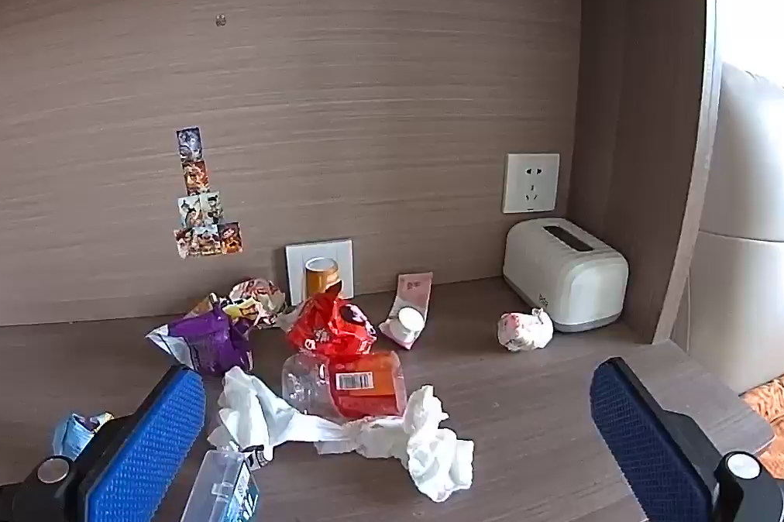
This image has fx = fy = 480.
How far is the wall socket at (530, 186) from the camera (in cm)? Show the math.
Actual size ≈ 8.1 cm
Endpoints: (530, 154), (530, 211)
Size in the image = 211 − 154 = 57 px
Distance from the camera = focal length × actual size ÷ size in the image = 480 × 8.1 ÷ 57 = 68.2 cm
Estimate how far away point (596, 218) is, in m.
0.610
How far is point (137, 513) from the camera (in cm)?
7.2
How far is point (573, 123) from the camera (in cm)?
63.0
